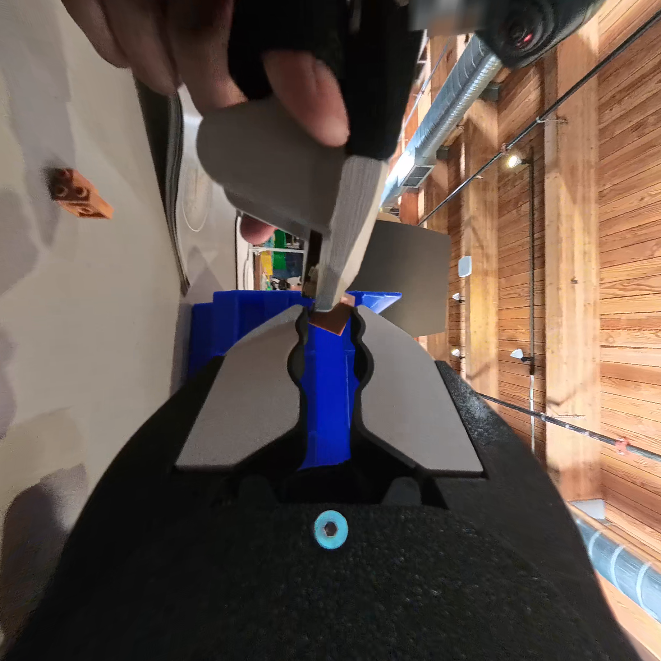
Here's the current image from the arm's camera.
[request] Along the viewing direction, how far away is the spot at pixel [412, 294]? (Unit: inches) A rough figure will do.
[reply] about 30 in
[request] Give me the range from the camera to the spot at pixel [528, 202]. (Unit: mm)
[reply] about 3162 mm
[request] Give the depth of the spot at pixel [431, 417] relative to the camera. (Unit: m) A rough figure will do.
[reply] about 0.08 m
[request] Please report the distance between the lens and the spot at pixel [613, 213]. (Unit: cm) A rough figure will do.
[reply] about 231 cm
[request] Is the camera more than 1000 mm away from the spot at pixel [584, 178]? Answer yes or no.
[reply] yes
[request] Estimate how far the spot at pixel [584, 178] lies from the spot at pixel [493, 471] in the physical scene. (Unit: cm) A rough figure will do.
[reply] about 339 cm
